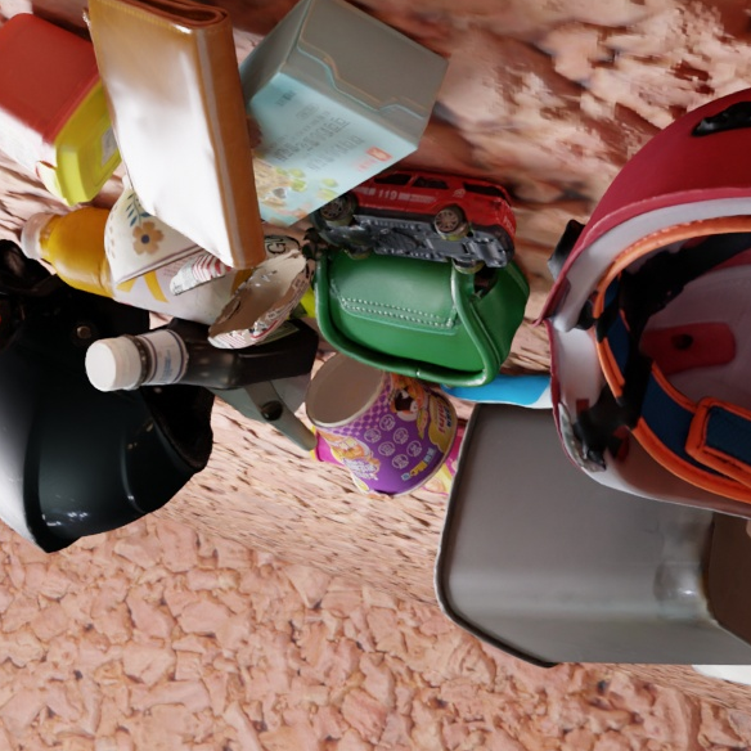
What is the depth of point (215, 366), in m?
0.85
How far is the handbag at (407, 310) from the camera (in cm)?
74.9
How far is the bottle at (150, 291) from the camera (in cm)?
88.4
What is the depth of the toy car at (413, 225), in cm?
67.0
